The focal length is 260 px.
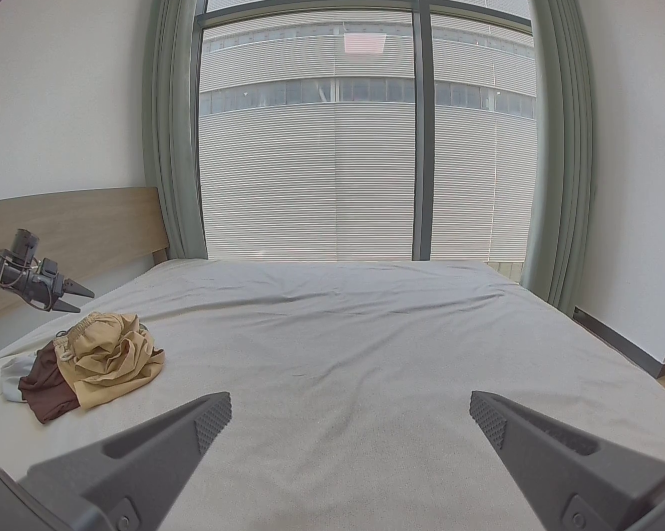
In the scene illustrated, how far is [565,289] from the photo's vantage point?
50.83 inches

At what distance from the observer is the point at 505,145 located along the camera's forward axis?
128.3cm

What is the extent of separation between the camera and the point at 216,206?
1593 mm

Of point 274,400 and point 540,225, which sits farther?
point 540,225

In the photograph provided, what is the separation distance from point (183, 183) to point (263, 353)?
1.275 metres

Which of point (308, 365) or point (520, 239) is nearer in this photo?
point (308, 365)

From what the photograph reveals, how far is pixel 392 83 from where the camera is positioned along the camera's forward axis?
1.351m

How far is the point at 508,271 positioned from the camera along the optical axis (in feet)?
4.778

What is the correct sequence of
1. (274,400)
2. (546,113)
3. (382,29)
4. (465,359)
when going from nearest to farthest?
(274,400)
(465,359)
(546,113)
(382,29)

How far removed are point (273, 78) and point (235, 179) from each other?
68.3 centimetres

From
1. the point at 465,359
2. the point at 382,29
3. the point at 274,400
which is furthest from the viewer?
the point at 382,29

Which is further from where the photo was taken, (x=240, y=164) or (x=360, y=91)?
(x=240, y=164)

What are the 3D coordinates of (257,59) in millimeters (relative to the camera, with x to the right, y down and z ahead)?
(-498, -1309, 1354)

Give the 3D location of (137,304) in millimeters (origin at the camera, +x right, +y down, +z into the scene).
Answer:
(-777, 155, 892)

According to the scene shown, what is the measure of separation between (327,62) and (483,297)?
1572 millimetres

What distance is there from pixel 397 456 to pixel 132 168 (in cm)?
185.5

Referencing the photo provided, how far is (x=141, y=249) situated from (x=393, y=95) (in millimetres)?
1738

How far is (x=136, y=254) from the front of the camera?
1259 millimetres

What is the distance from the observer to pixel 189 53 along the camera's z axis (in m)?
1.201

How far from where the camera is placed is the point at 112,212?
110.1cm

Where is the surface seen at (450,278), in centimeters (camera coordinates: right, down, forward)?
(54.1, 6.1, 111.8)

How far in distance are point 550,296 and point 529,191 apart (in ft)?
2.267

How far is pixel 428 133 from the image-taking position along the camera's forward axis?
4.233ft
